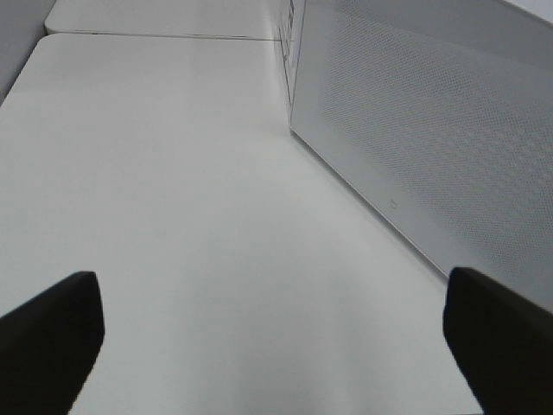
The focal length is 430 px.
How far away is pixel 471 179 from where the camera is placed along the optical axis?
0.33 m

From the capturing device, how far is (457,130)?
32.5 centimetres

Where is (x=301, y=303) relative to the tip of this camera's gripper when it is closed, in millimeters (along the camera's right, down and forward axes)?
(23, 68, 248)

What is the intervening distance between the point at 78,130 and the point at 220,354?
32.1 centimetres

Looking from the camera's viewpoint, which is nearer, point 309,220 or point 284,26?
point 309,220

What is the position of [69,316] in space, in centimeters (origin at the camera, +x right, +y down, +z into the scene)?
(-4.9, 3.0, 10.2)

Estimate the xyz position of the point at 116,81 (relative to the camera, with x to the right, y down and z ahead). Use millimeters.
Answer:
(-211, -142, 571)

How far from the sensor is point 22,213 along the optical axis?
1.375 feet

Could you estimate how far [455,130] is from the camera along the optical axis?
0.33m

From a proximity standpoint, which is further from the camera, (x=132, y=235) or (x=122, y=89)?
(x=122, y=89)

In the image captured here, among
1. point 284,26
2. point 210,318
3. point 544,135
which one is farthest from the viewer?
point 284,26

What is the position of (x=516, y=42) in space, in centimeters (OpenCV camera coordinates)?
(14.9, -9.0, 26.6)

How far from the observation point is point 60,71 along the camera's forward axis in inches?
22.82

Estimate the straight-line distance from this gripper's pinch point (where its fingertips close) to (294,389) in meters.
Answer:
0.23

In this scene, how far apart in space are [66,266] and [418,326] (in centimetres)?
31.0

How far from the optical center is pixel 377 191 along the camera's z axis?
432mm

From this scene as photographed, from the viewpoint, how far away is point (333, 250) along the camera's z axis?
408 millimetres

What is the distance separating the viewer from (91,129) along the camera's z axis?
1.662 feet

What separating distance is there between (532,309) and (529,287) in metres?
0.27

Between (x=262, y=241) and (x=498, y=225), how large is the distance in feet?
0.66

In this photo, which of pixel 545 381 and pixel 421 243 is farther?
pixel 421 243

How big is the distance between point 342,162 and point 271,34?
1.019 ft

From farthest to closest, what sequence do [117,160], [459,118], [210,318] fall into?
[117,160] → [210,318] → [459,118]

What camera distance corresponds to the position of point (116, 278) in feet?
1.23

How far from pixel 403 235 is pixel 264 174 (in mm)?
160

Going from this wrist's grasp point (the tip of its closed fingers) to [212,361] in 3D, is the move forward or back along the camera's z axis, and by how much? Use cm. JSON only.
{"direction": "forward", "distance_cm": 21.1}

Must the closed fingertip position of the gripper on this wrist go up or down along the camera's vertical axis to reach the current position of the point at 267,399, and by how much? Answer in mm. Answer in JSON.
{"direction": "down", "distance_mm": 123}
